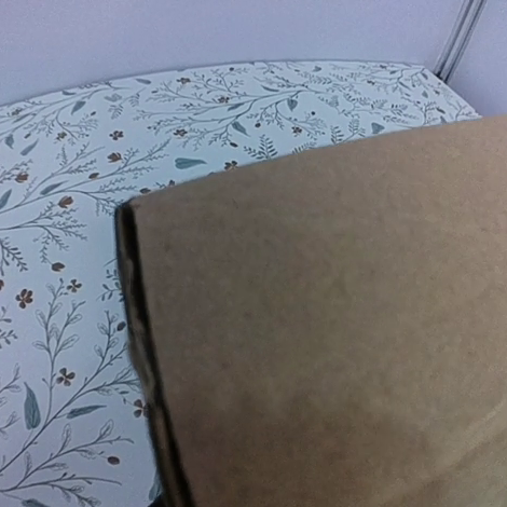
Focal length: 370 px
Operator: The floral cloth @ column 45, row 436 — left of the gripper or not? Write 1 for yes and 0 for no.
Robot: 1
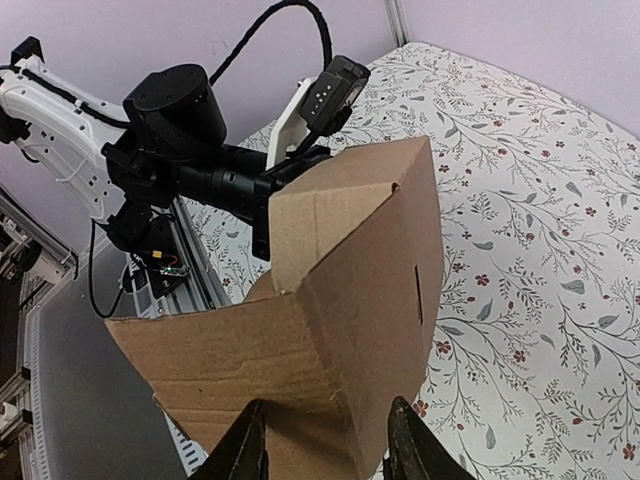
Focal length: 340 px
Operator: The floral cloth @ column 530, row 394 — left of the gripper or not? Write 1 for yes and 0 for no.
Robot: 0
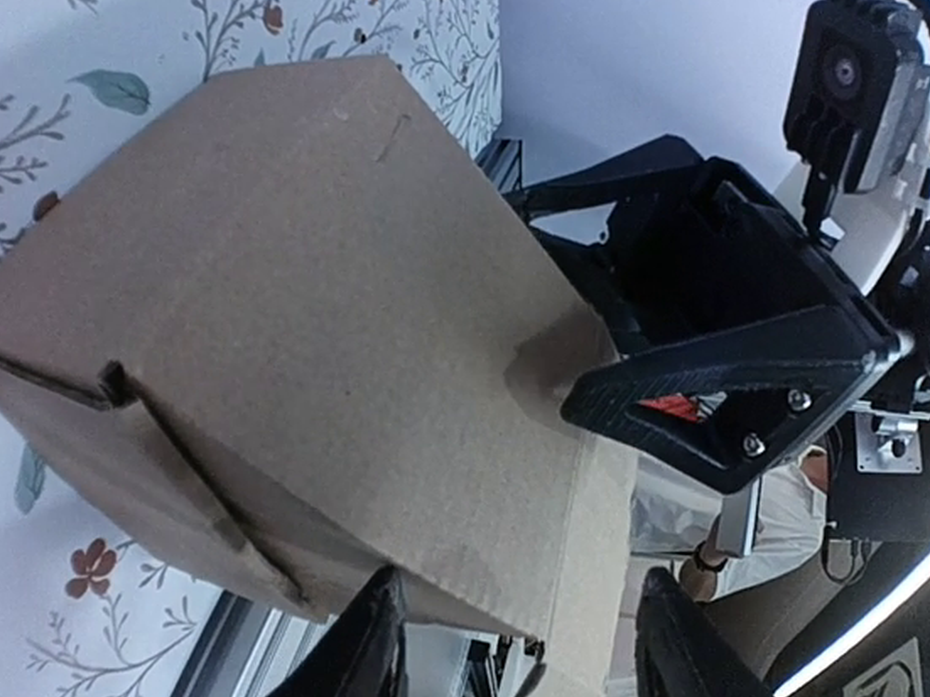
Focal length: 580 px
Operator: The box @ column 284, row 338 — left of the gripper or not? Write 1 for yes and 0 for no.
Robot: 1
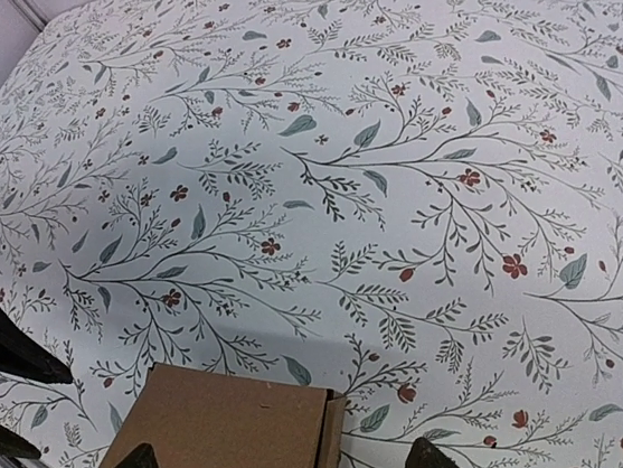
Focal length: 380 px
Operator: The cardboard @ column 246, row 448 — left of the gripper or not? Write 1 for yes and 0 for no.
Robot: 1
